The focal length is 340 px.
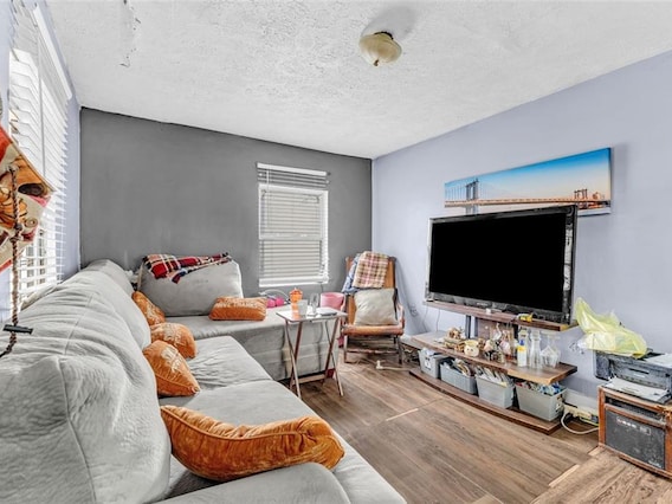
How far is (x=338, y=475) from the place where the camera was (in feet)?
3.53

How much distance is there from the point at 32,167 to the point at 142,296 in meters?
2.39

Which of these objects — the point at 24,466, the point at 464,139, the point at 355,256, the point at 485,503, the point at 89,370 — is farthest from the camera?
the point at 355,256

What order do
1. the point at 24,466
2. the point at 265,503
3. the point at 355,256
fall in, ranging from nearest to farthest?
the point at 24,466 < the point at 265,503 < the point at 355,256

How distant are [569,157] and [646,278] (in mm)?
999

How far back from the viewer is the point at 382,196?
4534 mm

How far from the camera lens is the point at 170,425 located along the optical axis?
94cm

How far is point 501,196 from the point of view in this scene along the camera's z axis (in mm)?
3037

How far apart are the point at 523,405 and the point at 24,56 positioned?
11.5 ft

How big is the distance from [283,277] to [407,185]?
74.3 inches

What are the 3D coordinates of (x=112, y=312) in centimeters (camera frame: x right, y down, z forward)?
(-85, 23, 130)

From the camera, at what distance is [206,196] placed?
360cm

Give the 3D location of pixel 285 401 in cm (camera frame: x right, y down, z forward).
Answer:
(-23, 69, 156)

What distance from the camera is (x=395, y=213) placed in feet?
14.1

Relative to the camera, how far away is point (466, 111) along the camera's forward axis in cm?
305

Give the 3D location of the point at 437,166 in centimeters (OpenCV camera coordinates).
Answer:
(112, -95, 373)

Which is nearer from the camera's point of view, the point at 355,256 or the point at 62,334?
the point at 62,334

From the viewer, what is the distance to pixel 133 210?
329 centimetres

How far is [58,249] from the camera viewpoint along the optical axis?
224 centimetres

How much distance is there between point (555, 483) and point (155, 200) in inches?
149

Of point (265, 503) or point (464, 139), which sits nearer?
point (265, 503)

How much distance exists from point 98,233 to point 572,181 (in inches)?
159

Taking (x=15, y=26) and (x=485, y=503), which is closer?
(x=15, y=26)
